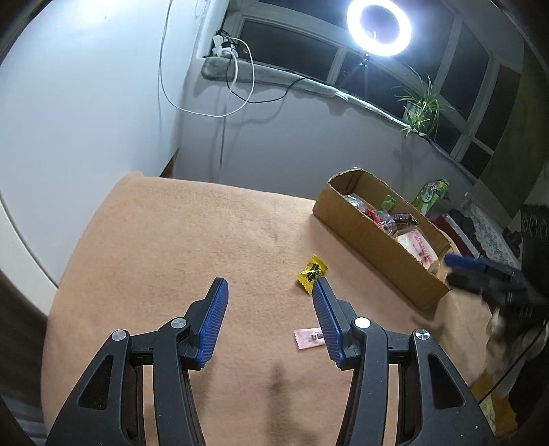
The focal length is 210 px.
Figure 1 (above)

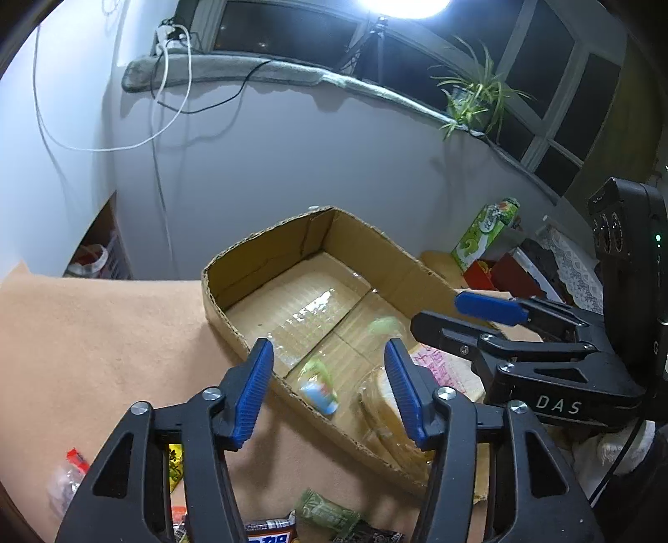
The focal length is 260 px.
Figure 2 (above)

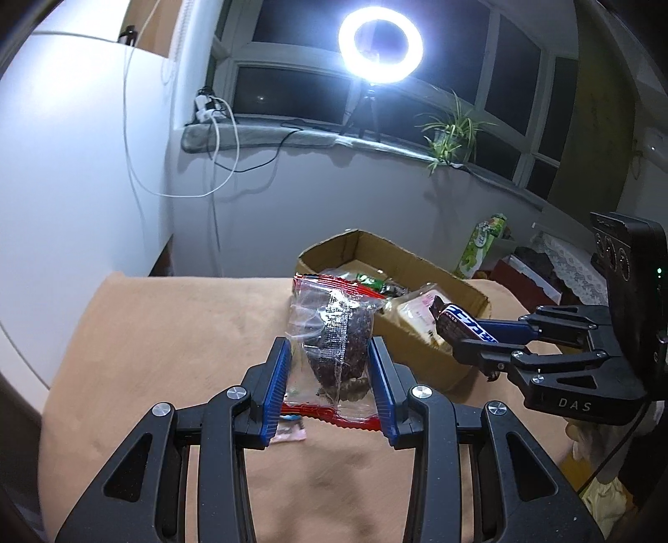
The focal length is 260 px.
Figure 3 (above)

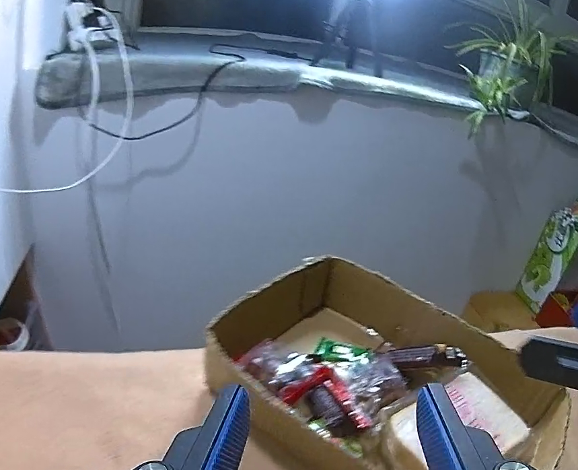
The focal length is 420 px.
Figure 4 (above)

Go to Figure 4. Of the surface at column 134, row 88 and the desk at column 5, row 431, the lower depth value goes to the desk at column 5, row 431.
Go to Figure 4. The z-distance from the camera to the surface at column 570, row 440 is 0.285m.
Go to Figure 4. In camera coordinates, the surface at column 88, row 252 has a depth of 0.706m.
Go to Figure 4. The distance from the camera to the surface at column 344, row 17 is 0.667m.
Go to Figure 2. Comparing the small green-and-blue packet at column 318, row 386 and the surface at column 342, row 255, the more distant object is the surface at column 342, row 255.
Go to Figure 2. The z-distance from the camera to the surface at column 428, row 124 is 0.515m.
